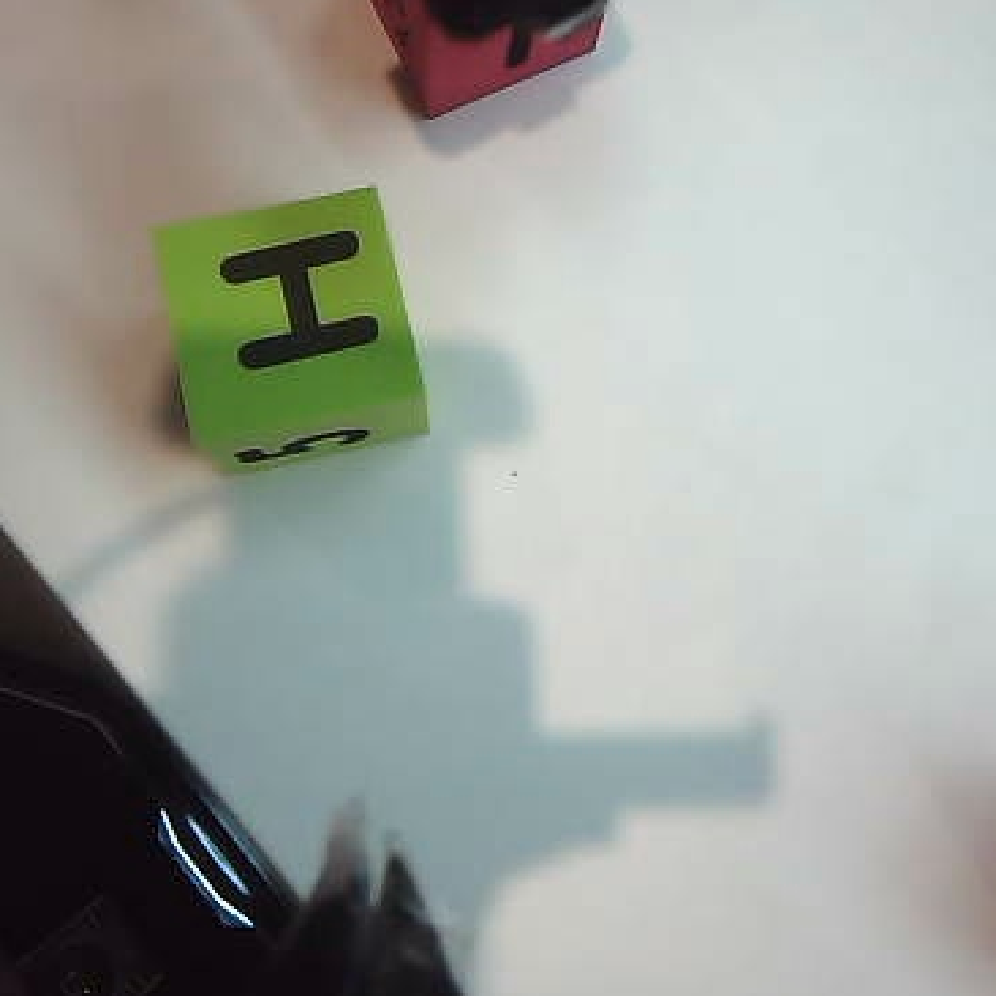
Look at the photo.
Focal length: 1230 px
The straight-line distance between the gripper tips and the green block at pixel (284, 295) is 0.19 m.
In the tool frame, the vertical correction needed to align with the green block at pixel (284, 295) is 0.04 m down.
